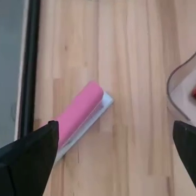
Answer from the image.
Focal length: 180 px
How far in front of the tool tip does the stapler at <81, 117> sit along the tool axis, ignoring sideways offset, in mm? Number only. 128
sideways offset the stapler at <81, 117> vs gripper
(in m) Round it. left: 0.04
